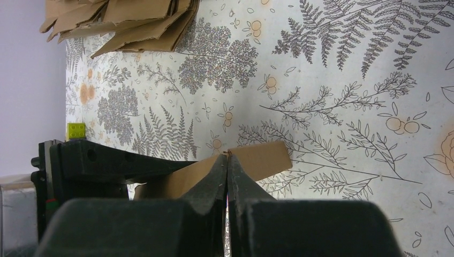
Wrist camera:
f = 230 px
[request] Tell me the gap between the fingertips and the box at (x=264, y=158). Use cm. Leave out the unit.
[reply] 4.8
